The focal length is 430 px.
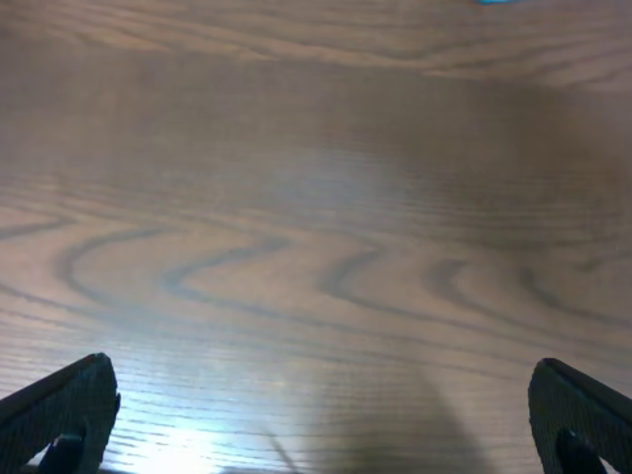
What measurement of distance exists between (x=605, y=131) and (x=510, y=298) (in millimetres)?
189

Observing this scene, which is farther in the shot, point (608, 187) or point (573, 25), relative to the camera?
point (573, 25)

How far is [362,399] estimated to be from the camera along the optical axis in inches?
13.77

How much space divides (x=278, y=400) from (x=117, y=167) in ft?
0.83

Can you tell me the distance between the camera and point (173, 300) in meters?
0.37

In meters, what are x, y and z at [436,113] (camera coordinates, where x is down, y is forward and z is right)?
(-0.117, 0.404, 0.115)

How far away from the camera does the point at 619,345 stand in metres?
0.36

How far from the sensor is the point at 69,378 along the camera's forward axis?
0.08 m

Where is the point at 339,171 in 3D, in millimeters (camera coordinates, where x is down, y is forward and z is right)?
(-60, 392, 21)

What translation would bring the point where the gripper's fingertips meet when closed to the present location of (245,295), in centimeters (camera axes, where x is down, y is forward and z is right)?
(1.6, 27.3, -6.1)

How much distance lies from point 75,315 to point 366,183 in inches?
10.98

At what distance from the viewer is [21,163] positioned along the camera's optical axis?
0.40m

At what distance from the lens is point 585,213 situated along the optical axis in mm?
382

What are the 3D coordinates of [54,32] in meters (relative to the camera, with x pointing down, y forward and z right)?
(-0.206, 0.425, -0.263)

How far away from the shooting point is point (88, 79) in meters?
0.41

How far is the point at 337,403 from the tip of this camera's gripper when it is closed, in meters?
0.27

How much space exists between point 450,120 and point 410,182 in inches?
2.94

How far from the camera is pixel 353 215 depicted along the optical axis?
383 millimetres

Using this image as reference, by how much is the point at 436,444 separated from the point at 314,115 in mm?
305

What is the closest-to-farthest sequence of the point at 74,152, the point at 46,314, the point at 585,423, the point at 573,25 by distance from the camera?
the point at 585,423 < the point at 46,314 < the point at 74,152 < the point at 573,25

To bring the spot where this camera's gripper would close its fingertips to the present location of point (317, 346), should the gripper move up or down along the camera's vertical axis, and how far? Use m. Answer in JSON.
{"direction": "down", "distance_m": 0.058}

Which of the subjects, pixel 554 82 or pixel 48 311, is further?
pixel 554 82

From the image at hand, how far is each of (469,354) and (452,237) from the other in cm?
10.1

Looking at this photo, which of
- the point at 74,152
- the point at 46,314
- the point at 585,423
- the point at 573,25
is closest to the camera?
the point at 585,423

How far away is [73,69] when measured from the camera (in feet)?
1.36

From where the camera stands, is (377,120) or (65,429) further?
(377,120)

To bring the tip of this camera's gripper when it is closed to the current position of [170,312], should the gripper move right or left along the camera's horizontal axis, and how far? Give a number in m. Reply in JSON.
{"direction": "left", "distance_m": 0.124}
